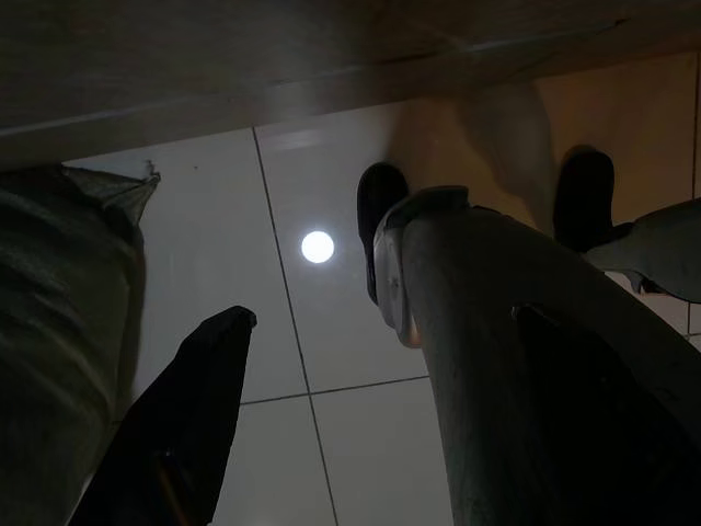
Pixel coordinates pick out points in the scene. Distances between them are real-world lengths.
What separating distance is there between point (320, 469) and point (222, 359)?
2.375 ft

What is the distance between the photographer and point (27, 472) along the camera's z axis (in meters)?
0.46

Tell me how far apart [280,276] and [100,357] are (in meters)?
0.25

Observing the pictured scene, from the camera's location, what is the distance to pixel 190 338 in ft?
0.29

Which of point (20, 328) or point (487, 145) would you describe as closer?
point (20, 328)

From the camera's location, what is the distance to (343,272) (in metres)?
0.65

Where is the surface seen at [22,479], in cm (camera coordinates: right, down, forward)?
(-33.8, 22.7, 45.1)

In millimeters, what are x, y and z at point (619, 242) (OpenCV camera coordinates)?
(285, -17, 469)

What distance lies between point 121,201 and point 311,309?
0.997 feet

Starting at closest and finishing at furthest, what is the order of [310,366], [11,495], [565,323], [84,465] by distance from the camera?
[565,323]
[11,495]
[84,465]
[310,366]

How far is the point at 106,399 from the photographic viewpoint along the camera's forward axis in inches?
23.28

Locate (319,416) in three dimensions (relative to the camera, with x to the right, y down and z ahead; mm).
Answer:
(-54, 254, 707)

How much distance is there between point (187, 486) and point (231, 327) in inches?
1.33

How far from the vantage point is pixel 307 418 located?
70.8 cm

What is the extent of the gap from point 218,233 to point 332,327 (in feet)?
0.71

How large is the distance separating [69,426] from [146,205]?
296 millimetres

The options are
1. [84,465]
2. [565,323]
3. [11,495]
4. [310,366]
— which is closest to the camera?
[565,323]

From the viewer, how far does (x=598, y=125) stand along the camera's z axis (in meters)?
0.59

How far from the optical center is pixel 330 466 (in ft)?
2.40

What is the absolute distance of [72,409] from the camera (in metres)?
0.53

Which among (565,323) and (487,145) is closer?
(565,323)

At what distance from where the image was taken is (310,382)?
0.69m
